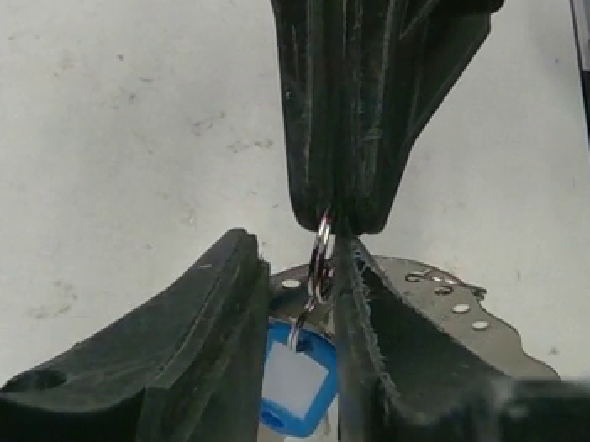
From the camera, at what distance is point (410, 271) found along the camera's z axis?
16.53 inches

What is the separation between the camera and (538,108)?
0.53 meters

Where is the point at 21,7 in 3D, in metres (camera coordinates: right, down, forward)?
(-0.196, -0.153, 0.515)

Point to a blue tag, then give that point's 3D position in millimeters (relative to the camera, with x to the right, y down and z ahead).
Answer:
[295, 382], at (0, 36, 166)

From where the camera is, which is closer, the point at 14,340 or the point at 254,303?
the point at 254,303

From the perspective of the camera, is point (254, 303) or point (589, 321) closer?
point (254, 303)

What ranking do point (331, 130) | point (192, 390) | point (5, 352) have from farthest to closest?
point (5, 352), point (331, 130), point (192, 390)

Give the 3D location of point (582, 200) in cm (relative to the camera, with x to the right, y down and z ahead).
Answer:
(19.2, -1.4, 47.9)

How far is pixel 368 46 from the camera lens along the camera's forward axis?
13.7cm

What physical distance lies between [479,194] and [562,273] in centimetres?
7.1

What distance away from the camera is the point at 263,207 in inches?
17.17

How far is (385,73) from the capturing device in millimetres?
137

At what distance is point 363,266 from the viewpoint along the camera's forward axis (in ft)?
0.39

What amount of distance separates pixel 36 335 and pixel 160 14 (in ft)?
0.88

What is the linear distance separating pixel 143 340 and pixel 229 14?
1.599 feet

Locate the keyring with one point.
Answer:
(323, 252)

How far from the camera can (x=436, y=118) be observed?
508mm

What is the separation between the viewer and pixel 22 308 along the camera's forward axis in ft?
1.22

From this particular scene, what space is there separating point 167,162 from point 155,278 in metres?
0.08
